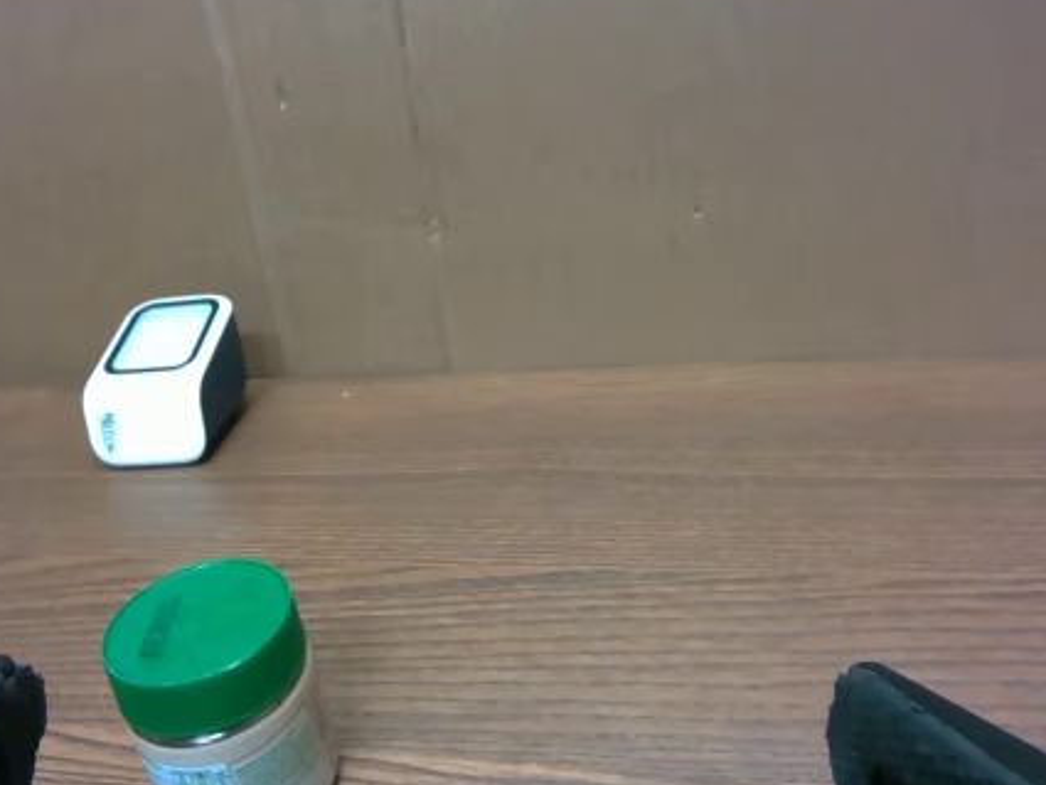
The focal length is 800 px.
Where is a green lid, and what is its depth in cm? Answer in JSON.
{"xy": [203, 643], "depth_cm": 26.3}
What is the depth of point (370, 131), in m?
0.591
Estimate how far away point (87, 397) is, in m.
0.562
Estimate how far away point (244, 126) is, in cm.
61.2
